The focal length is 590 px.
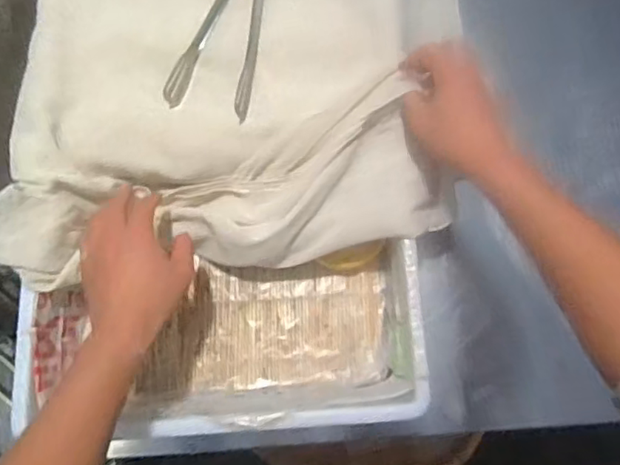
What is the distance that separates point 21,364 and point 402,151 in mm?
444

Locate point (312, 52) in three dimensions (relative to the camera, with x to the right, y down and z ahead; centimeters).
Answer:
(0.3, -21.3, 66.3)

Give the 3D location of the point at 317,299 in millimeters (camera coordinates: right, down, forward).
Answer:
(11, 77, 743)

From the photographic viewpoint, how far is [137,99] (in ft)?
2.228

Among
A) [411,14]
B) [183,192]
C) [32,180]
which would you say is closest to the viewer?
[32,180]

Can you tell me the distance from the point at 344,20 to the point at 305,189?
0.205 metres

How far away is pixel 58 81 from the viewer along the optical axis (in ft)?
2.202

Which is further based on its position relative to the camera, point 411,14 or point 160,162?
point 411,14

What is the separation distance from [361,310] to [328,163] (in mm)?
197

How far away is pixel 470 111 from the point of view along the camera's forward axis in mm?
535

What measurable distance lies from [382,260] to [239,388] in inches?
8.81

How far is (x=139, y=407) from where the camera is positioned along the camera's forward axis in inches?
28.13

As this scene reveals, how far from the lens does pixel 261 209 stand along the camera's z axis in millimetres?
673

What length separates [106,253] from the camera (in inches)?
23.07

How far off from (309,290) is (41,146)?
35.1cm

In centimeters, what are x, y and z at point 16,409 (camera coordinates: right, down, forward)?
(-28.5, 16.6, 62.6)

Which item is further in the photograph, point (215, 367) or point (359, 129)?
point (215, 367)

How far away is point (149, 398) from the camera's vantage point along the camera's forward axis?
724 millimetres

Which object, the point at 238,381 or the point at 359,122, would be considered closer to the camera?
the point at 359,122

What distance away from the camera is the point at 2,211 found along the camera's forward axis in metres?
0.620

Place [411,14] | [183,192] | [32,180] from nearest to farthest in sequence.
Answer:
[32,180], [183,192], [411,14]

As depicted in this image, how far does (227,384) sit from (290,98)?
34.2 centimetres

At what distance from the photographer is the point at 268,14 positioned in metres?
0.680
